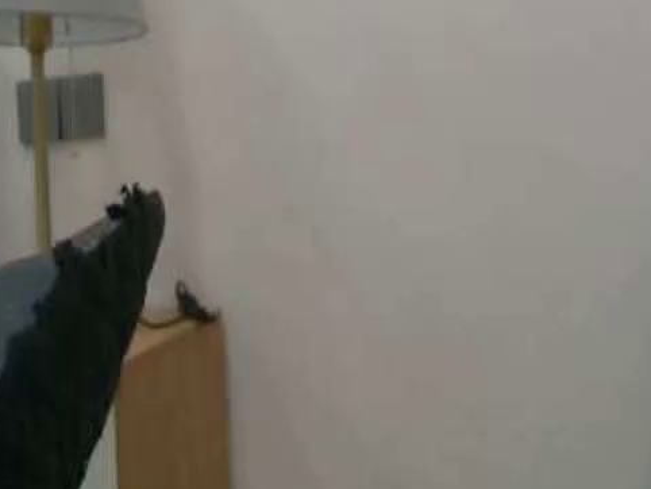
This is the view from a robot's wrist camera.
Is it pixel column 178, row 246 or pixel column 619, row 481 that's farther from the camera? pixel column 178, row 246
Depth estimate for pixel column 608, row 120, please. Report lengths in inches. 39.7
Tell me if pixel column 389, row 127 is beyond 20 inches from the camera. Yes or no? yes
